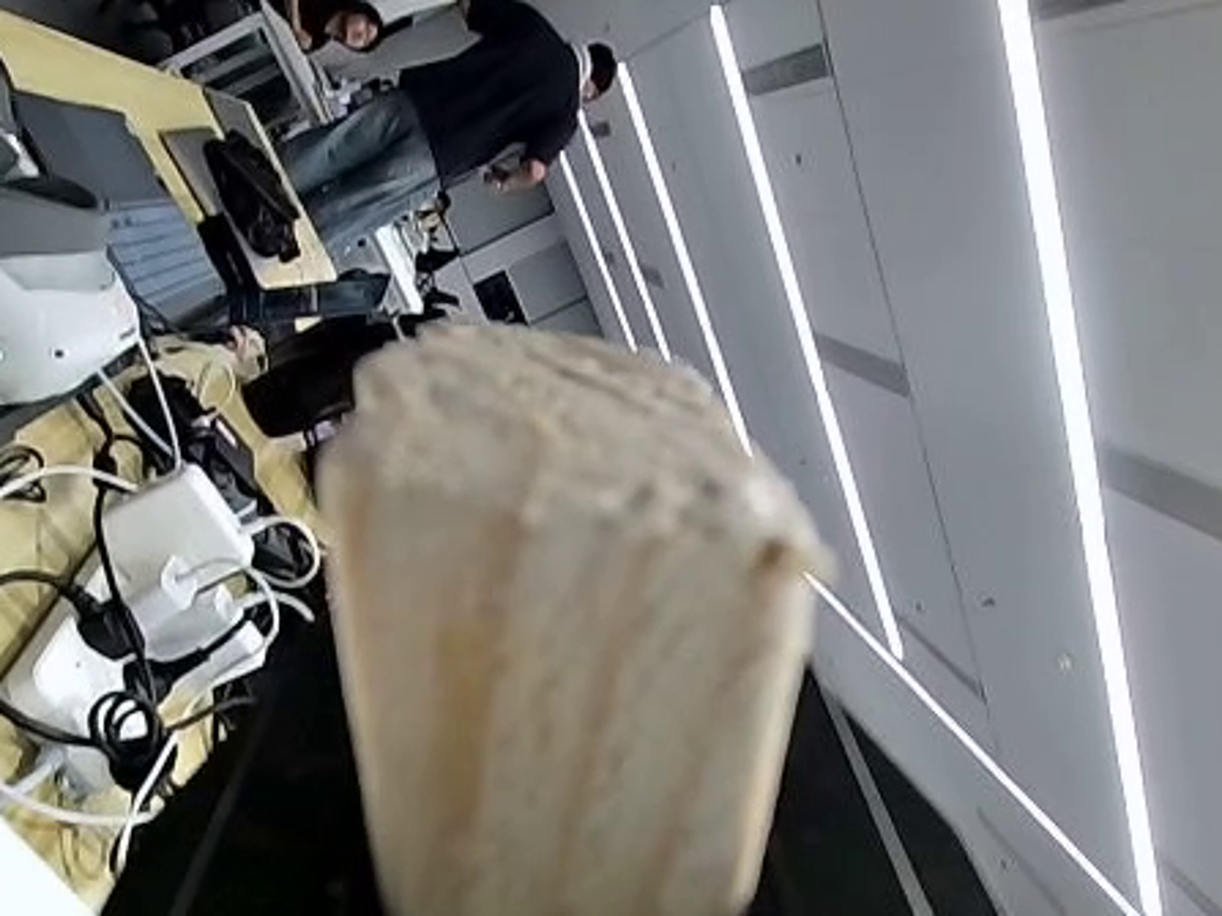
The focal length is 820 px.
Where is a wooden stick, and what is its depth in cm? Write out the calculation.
Pixel: (572, 600)
Edge pixels: (359, 764), (780, 764)
Size in pixels = 780 - 359 = 421 px
True size ≈ 2.9 cm
Distance = focal length · true size / size in pixels = 820 · 2.9 / 421 = 5.6 cm
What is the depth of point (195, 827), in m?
0.061
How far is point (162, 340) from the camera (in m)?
0.846
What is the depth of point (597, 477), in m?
0.052
